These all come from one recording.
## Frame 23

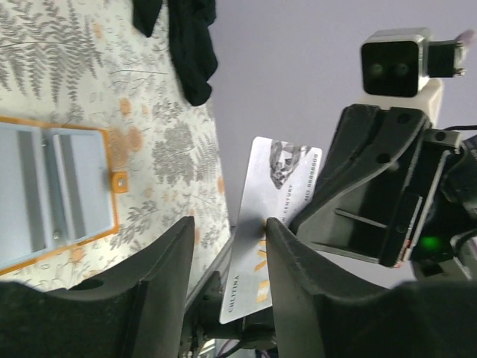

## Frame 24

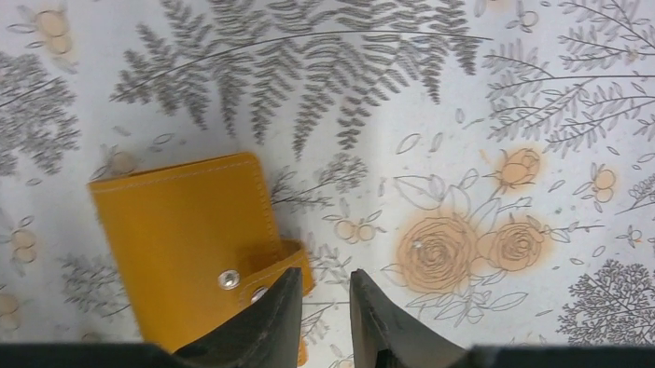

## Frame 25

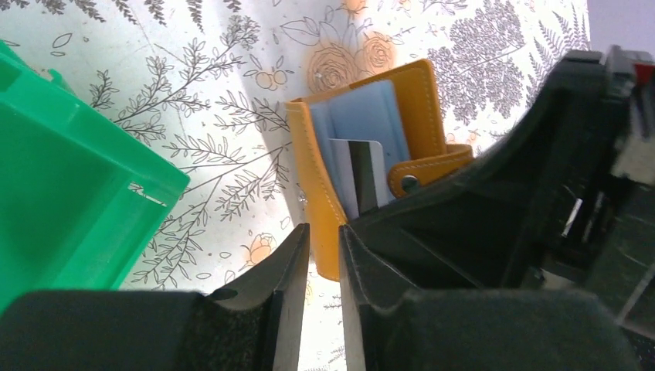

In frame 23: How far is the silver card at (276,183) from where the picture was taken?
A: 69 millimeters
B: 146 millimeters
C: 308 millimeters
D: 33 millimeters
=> B
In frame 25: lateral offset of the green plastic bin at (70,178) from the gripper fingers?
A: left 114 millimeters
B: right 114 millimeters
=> A
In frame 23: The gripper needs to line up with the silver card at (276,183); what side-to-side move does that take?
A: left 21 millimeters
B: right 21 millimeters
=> B
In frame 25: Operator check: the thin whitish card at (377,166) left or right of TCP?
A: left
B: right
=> B
